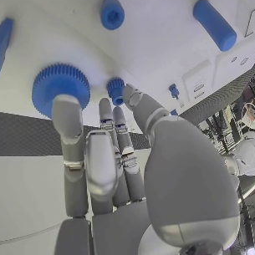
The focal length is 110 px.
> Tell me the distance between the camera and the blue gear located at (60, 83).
Approx. 93 millimeters
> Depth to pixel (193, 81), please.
Approx. 174 millimeters
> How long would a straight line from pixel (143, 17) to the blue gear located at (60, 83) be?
Approx. 82 millimeters
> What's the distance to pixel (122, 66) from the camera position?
Approx. 119 millimeters
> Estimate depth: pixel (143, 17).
Approx. 69 millimeters
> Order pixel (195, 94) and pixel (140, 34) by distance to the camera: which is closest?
Pixel (140, 34)
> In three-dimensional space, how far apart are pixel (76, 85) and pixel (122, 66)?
Approx. 51 millimeters
